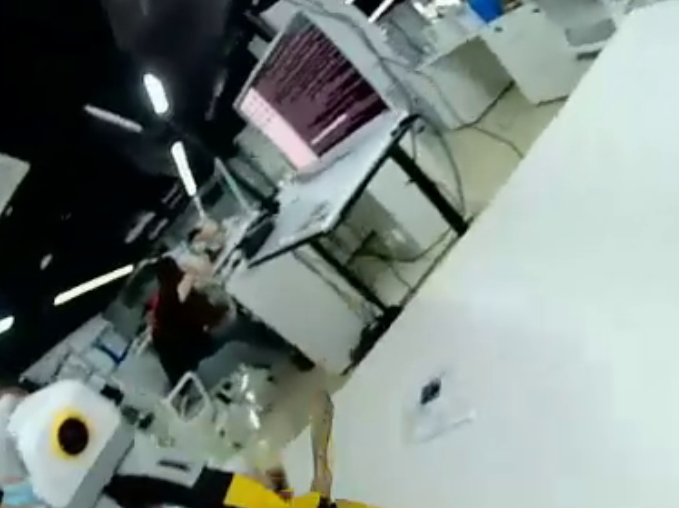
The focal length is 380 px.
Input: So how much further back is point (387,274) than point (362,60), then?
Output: 1.73 m
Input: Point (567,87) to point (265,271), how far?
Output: 2.31 m
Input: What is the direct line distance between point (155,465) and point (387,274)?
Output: 2.12 m
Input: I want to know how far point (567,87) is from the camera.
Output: 2.13 m
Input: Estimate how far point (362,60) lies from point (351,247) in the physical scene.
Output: 2.37 m
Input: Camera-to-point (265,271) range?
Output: 1.69 m
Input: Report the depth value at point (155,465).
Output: 0.18 m
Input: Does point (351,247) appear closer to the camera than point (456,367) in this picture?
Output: no
